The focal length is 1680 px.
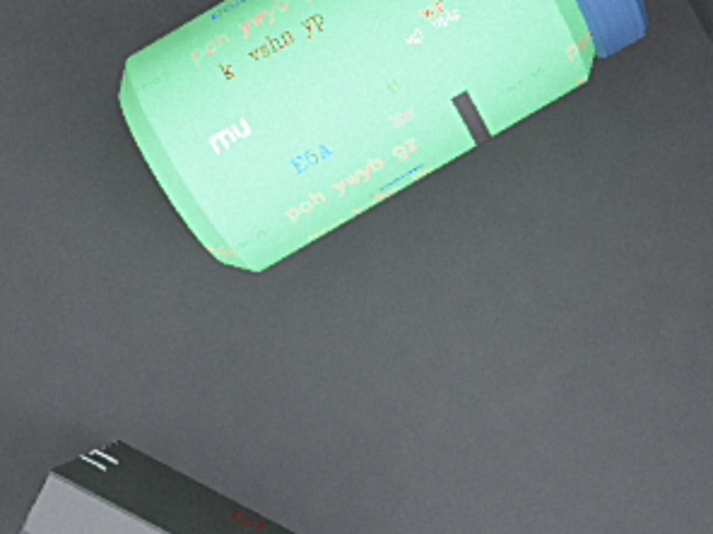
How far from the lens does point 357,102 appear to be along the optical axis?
1.325 feet

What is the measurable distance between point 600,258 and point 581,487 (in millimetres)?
63

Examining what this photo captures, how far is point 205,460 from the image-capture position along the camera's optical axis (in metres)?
0.469

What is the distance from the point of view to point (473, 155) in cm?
46.1

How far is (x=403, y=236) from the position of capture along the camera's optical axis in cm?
46.3

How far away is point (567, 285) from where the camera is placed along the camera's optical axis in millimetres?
459

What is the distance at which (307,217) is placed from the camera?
419mm

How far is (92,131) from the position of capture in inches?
18.56

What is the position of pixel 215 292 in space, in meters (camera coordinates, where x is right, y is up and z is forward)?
(-0.038, -0.007, 0.468)

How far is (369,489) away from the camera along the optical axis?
0.464 metres

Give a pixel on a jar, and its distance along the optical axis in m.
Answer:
[381, 54], 0.402 m

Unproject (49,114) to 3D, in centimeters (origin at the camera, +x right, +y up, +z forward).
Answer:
(-8.3, 4.1, 47.3)
